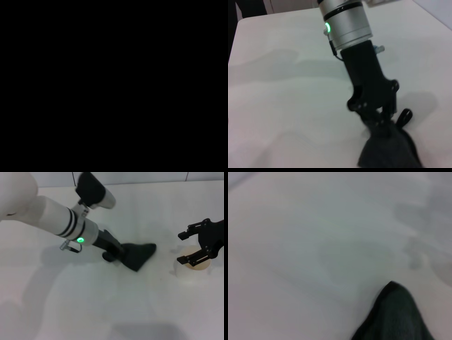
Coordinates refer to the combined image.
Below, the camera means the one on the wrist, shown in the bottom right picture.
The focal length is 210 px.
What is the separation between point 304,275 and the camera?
0.801 ft

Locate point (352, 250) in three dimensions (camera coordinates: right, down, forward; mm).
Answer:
(20, -8, 274)

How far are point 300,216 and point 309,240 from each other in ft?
0.145

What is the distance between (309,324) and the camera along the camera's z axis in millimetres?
211

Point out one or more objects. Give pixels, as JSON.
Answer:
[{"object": "rag", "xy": [396, 315]}]

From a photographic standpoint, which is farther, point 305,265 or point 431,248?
point 431,248

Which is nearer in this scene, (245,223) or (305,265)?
(305,265)

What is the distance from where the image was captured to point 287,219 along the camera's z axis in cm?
29.4

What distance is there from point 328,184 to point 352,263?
0.161 m

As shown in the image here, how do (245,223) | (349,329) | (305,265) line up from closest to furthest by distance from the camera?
(349,329) → (305,265) → (245,223)

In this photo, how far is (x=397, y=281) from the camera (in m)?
0.254

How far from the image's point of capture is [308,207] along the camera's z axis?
1.033 ft

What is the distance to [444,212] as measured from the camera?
0.344 metres

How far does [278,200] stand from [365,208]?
13.1 cm

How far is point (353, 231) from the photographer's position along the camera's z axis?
295 mm

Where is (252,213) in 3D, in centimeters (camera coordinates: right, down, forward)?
(-11.6, -5.9, 29.4)

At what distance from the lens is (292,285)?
23.5 centimetres

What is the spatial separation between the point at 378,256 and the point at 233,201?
216 millimetres
